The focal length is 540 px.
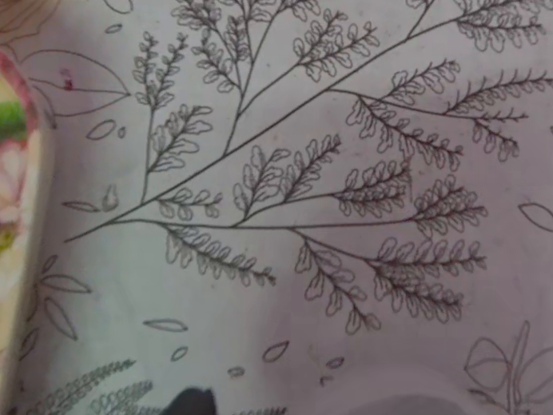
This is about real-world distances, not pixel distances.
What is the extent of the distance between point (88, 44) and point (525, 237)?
107 millimetres

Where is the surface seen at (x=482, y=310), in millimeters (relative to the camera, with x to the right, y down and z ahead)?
(45, 21, 114)

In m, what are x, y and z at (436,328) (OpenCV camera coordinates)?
(0.035, 0.024, 0.116)

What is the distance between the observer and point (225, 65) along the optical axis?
125mm

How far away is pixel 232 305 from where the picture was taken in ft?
0.409

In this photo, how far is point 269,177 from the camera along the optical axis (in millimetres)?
123

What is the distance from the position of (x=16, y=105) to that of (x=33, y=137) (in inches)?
0.86

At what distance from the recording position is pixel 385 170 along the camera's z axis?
0.387ft

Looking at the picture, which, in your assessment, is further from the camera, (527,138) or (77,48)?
(77,48)

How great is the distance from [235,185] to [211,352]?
0.109 ft

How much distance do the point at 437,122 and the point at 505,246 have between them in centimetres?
2.9

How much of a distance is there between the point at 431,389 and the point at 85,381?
0.241 feet

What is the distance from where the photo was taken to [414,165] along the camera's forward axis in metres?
0.117

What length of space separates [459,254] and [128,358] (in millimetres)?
74

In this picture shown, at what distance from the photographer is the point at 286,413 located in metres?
0.123

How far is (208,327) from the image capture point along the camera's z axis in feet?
0.412

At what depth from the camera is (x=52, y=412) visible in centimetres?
13.2

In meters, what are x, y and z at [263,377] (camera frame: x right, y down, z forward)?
(-0.001, 0.033, 0.124)

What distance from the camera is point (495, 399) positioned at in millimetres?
114
